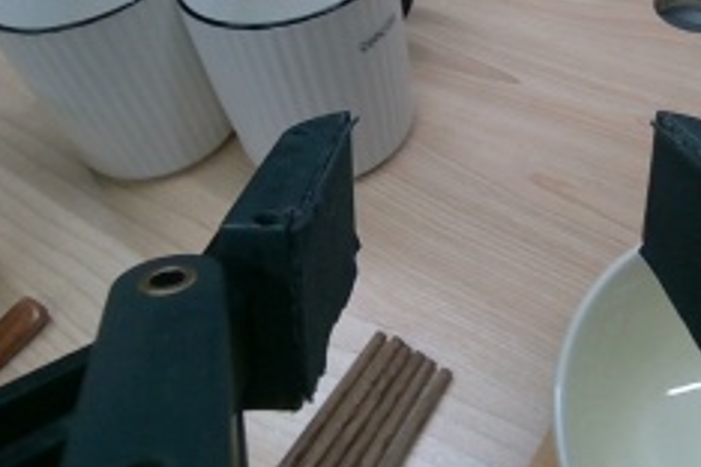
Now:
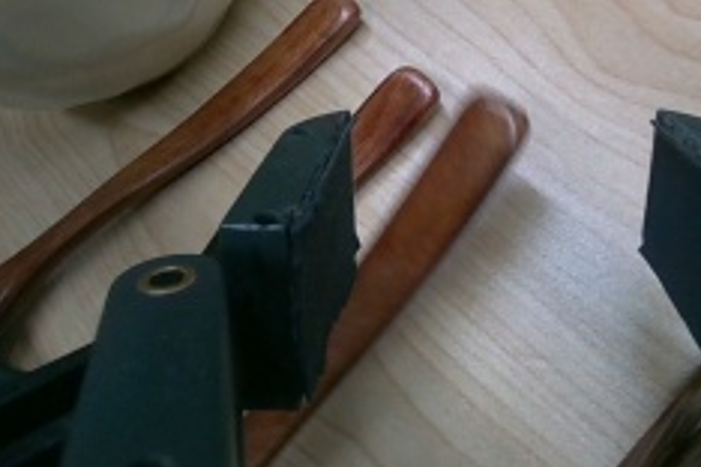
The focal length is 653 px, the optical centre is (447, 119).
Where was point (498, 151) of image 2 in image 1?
hidden
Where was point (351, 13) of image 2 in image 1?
[41, 314]
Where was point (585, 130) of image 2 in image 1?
hidden
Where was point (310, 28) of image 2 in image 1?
[7, 328]
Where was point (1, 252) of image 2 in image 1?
out of view
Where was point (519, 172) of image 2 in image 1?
hidden
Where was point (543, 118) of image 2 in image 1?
hidden
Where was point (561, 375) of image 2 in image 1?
out of view
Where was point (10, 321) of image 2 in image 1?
out of view
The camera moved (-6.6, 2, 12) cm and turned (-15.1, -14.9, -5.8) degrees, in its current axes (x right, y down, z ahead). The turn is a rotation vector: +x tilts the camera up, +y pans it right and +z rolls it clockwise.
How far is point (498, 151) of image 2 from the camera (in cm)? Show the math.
Same point in image 1: hidden, so can't triangulate
Depth by eye ≈ 14.1 cm
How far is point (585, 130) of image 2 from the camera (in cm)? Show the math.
Same point in image 1: hidden, so can't triangulate
Depth by eye ≈ 15.2 cm
